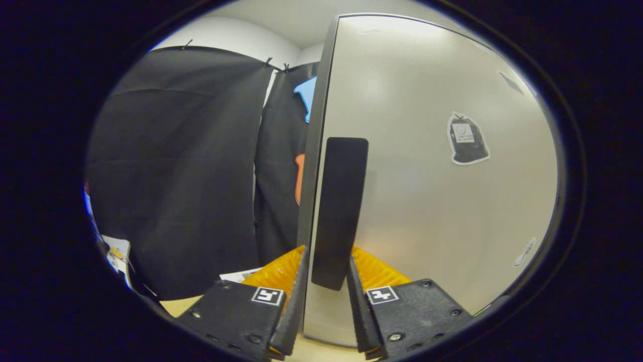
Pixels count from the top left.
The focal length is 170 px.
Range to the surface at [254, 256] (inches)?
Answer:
The estimated depth of the surface at [254, 256] from the camera is 35.0 inches.
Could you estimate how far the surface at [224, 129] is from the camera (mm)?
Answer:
The estimated depth of the surface at [224, 129] from the camera is 644 millimetres.
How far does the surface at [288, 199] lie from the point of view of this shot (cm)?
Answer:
Seen from the camera, the surface at [288, 199] lies at a depth of 80.2 centimetres.
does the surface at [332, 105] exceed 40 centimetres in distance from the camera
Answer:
nope
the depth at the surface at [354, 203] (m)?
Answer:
From the lens, the surface at [354, 203] is about 0.103 metres away.
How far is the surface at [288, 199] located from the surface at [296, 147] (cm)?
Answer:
The distance from the surface at [288, 199] to the surface at [296, 147] is 30.4 centimetres.
